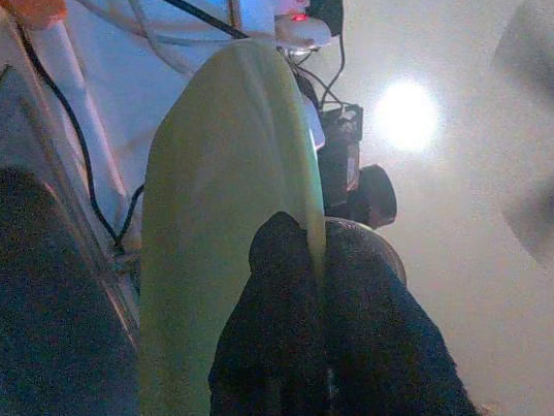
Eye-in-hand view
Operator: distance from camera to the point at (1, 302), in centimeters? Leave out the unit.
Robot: 41.2
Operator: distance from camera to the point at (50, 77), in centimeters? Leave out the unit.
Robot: 38.9
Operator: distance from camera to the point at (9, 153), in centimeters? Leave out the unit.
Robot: 29.0
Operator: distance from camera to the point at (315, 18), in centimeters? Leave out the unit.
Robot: 47.0
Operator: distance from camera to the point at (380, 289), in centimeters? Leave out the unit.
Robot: 6.9
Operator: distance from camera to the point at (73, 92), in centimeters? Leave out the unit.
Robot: 40.8
